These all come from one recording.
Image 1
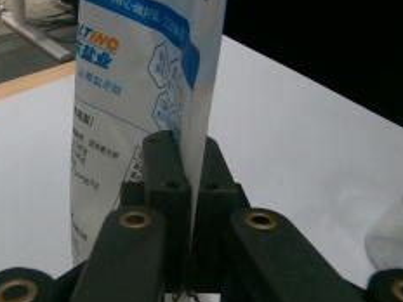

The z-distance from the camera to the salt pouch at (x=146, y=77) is thirteen centimetres.
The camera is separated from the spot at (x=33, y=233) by twenty-six centimetres.
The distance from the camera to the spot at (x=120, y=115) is fourteen centimetres.
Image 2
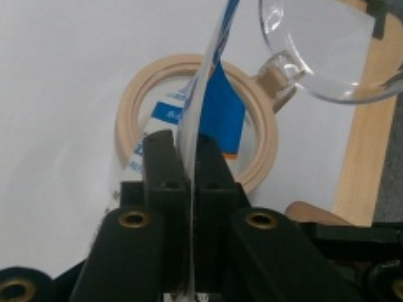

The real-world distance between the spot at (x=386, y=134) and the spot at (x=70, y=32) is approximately twenty-eight centimetres.
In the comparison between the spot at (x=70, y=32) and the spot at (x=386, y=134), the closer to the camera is the spot at (x=70, y=32).
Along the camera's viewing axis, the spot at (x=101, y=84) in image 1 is fourteen centimetres out.
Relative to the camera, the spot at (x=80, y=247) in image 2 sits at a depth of twenty-three centimetres.
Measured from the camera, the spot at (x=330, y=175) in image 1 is forty centimetres away.
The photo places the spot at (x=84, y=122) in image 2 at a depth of twenty-seven centimetres.
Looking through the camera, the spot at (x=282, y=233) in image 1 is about seven centimetres away.
